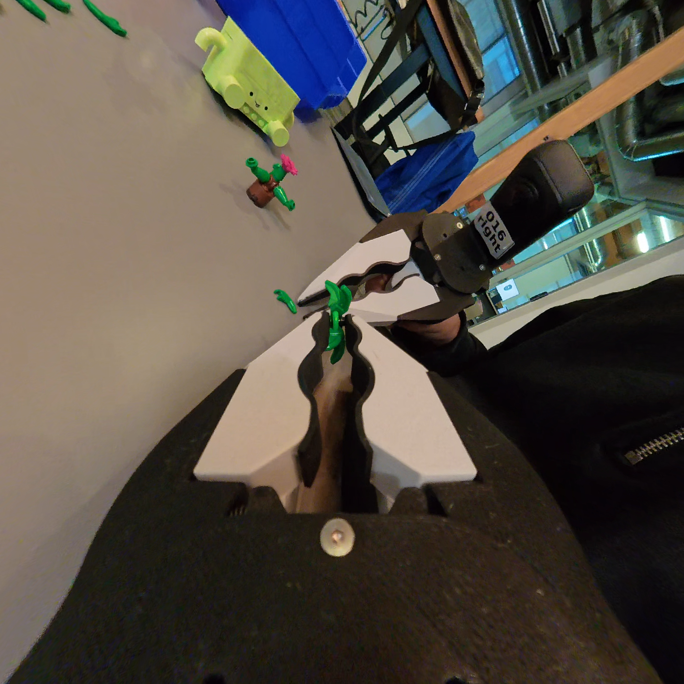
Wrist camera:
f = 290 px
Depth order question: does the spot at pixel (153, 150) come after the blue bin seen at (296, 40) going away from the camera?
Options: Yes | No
No
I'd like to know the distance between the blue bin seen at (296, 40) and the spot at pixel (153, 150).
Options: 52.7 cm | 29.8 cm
29.8 cm
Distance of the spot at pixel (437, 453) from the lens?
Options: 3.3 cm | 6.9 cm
6.9 cm
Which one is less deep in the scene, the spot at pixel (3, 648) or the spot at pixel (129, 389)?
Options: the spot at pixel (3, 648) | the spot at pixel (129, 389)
the spot at pixel (3, 648)
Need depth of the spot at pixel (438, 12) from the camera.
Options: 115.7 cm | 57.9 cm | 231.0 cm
115.7 cm
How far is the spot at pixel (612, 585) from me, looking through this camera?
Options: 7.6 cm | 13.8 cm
13.8 cm
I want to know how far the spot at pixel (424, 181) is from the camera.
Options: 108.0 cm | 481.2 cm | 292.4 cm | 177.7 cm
177.7 cm
